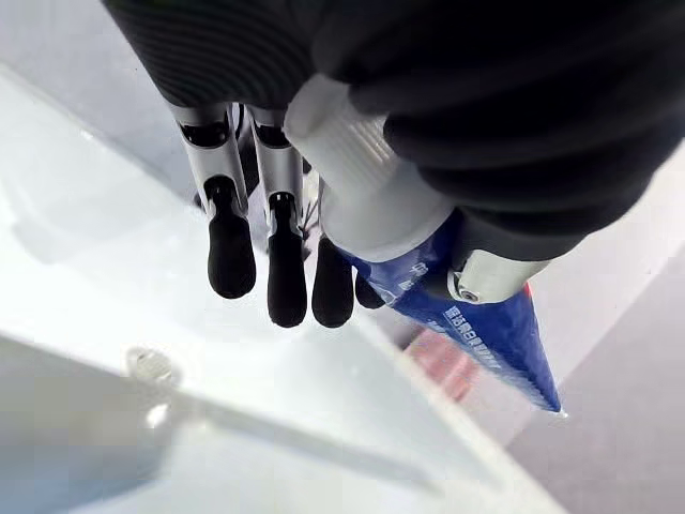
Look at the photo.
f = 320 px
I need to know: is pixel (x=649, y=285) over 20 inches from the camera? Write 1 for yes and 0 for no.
1
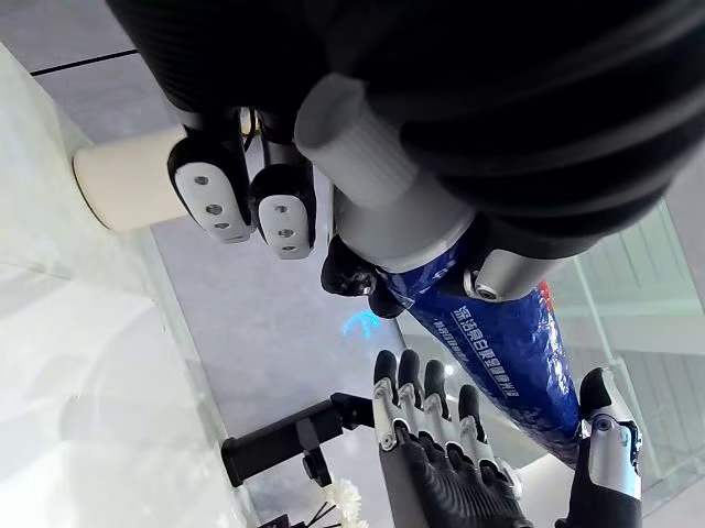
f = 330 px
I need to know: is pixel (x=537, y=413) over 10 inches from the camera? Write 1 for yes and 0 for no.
0
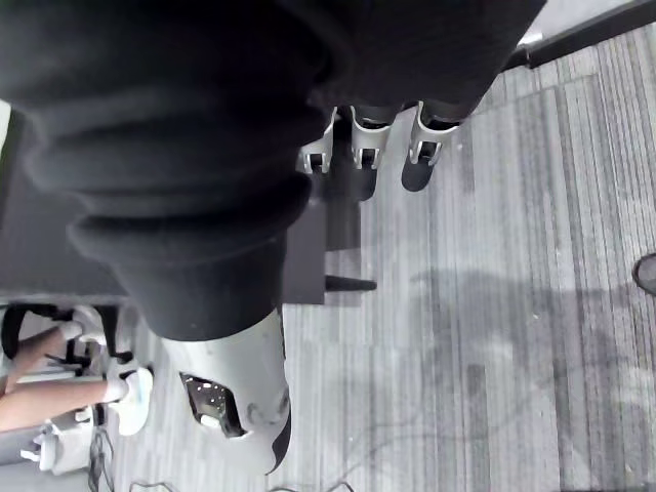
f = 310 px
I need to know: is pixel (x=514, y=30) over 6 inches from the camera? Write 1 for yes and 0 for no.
0
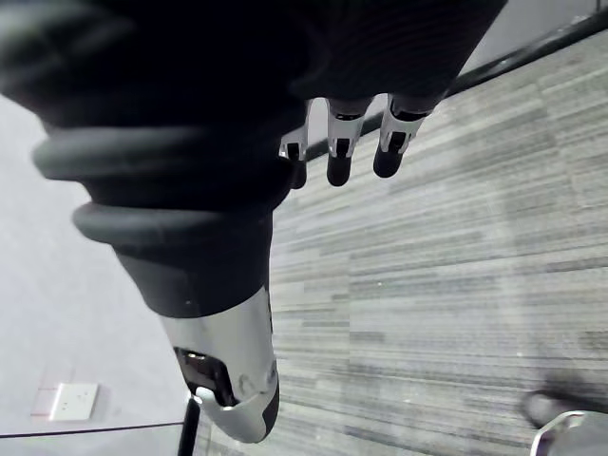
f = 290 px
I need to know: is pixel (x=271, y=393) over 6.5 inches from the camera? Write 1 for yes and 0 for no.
0
